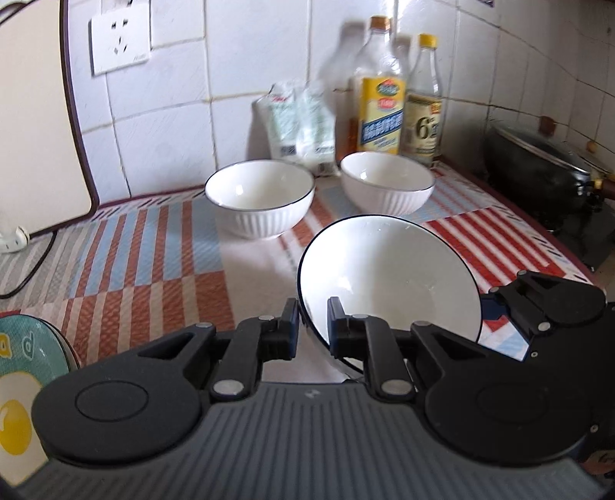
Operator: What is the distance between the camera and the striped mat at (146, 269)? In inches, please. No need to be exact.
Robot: Around 11 in.
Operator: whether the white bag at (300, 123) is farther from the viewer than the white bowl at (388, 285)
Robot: Yes.
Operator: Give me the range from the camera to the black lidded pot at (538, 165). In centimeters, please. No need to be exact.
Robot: Its depth is about 37 cm.
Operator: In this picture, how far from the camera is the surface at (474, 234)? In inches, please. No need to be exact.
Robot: I'd estimate 13 in.
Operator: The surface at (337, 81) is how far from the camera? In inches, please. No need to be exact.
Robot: That's 16 in.
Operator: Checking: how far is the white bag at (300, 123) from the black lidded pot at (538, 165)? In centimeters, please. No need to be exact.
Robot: Straight line: 42 cm.
